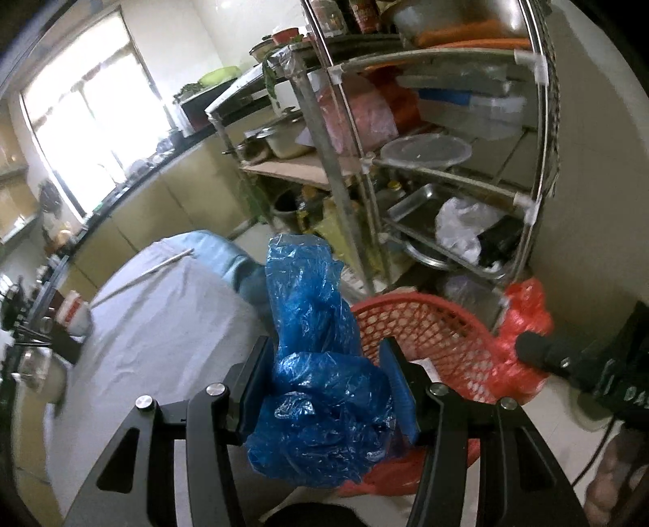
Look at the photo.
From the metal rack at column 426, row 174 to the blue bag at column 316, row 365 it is 14.2 inches.
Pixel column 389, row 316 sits 13.1 inches from the camera.
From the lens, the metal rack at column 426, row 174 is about 13.7 inches away.
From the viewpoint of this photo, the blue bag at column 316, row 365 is 3.7 inches away.
